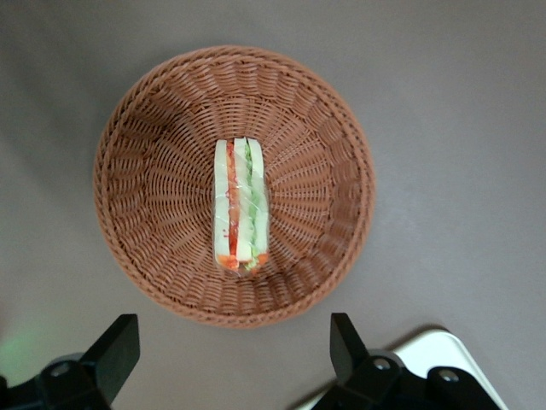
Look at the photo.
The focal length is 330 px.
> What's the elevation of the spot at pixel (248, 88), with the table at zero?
~20 millimeters
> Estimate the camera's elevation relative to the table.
~391 millimeters
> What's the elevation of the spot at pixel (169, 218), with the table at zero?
~17 millimeters
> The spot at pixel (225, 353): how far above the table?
~0 millimeters
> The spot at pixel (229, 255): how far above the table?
~127 millimeters
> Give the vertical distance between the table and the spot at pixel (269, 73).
~44 millimeters
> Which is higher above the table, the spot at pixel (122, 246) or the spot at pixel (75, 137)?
the spot at pixel (122, 246)
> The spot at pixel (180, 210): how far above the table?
~18 millimeters
